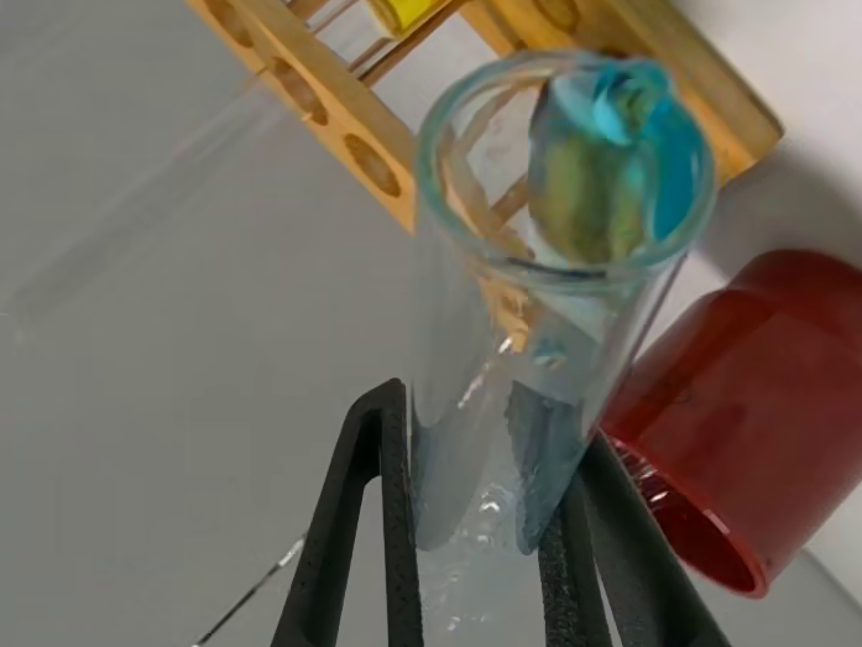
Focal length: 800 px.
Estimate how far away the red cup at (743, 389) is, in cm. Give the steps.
Physical size ≈ 7.3 cm
Opposite edges: (671, 328), (855, 484)
Apparent size = √((855 − 671)² + (484 − 328)²) = 241 px
Depth = focal length × physical size / apparent size = 800 × 7.3 / 241 = 24.2 cm
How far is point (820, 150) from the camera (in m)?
0.217
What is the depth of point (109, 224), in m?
0.416
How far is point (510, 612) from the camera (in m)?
0.440
